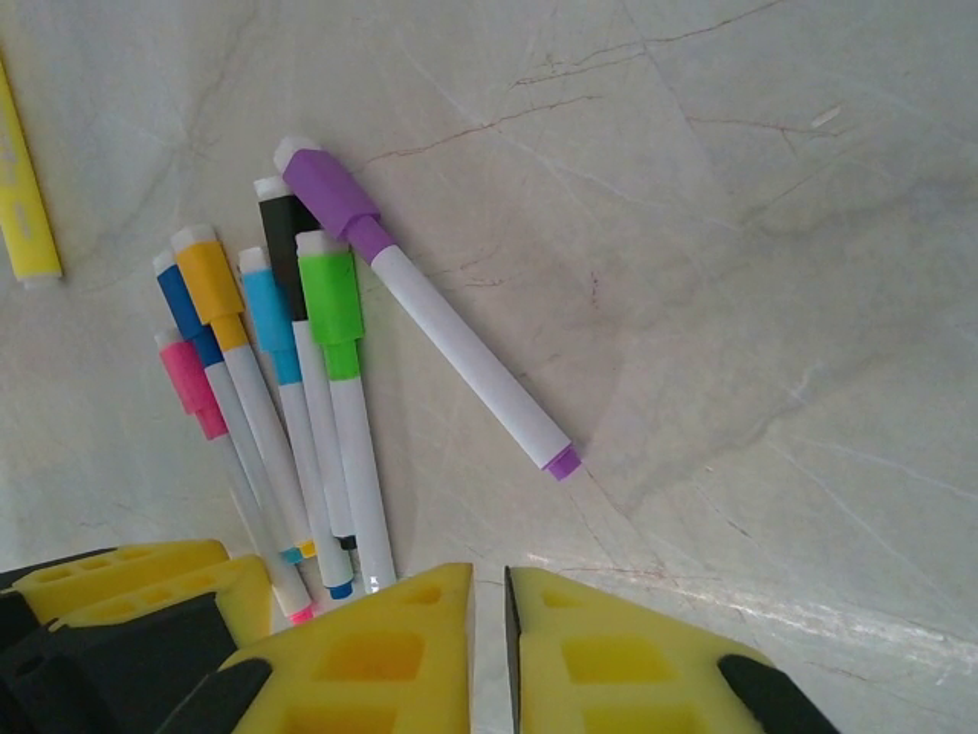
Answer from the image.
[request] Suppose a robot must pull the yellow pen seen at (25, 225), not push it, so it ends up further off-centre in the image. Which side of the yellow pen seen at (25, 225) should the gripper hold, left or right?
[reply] left
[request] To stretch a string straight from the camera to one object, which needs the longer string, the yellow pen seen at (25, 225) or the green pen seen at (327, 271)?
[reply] the yellow pen
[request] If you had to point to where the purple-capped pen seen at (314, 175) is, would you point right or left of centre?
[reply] left
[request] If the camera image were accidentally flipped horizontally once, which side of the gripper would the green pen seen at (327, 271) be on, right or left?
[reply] right
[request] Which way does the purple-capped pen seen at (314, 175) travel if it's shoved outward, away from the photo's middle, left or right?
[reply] left
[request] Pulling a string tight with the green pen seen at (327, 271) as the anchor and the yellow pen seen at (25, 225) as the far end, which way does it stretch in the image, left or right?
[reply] left
